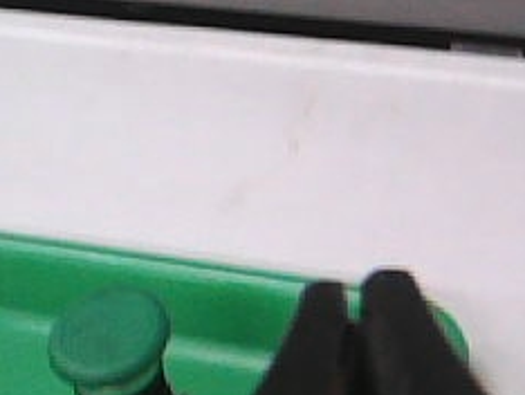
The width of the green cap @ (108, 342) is 37 millimeters.
